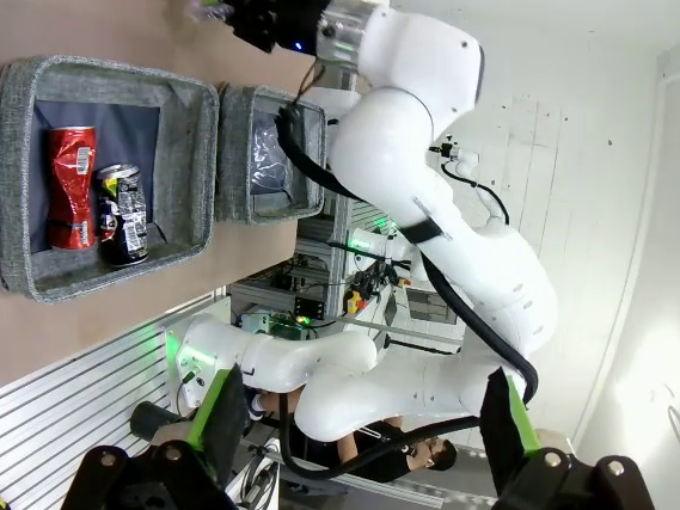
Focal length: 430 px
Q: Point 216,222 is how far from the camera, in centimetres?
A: About 70.4 centimetres.
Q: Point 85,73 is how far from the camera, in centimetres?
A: About 38.0 centimetres.
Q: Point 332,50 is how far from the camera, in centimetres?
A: About 43.1 centimetres.
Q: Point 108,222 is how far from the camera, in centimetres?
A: About 43.9 centimetres.
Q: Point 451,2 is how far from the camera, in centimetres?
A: About 302.9 centimetres.
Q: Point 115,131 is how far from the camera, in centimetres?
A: About 45.1 centimetres.
